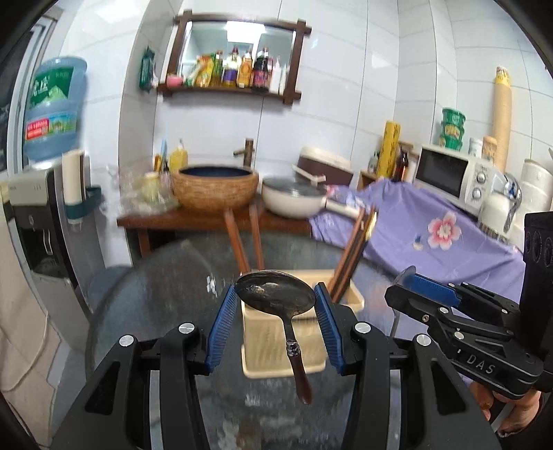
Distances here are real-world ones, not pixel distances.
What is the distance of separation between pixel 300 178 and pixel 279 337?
35.97 inches

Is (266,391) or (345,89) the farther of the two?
(345,89)

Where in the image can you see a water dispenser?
[37,214]

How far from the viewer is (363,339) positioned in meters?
0.071

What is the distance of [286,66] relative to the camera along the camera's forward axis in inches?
36.14

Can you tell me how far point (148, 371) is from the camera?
65 millimetres

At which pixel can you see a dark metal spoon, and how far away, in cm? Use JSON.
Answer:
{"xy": [275, 294], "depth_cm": 12.2}

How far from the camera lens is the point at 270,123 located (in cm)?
105.9

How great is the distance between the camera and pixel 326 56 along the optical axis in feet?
2.991

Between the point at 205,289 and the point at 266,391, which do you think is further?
the point at 205,289

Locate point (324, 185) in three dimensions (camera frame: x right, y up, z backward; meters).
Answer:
(0.240, 0.237, -1.015)

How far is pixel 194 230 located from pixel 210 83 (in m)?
0.736

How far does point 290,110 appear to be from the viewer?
104.7 cm

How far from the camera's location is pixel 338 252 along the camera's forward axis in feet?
2.223

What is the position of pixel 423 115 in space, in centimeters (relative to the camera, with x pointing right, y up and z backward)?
(87.9, 70.0, -88.8)

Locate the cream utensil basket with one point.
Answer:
(283,346)

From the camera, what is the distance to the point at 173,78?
0.755 metres

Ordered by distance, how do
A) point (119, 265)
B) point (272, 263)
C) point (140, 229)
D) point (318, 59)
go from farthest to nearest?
point (318, 59) > point (119, 265) > point (140, 229) > point (272, 263)

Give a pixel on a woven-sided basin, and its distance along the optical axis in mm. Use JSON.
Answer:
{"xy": [214, 189], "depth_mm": 736}

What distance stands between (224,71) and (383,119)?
41.05 inches

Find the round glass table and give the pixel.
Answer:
[155, 294]

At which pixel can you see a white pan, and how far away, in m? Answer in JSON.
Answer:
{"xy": [293, 199], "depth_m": 0.800}

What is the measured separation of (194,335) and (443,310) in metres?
0.145
